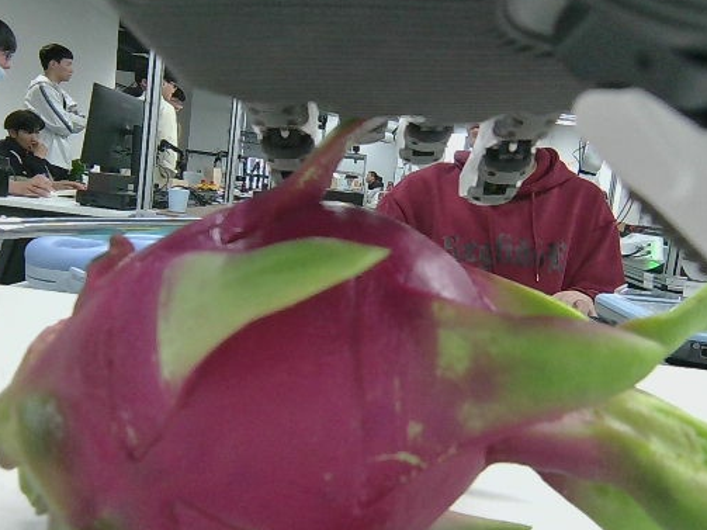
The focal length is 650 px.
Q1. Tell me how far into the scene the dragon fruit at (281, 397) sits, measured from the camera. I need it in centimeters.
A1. 13.1

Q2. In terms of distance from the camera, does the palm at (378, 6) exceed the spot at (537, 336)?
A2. no

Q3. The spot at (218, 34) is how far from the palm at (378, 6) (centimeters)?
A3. 2.3

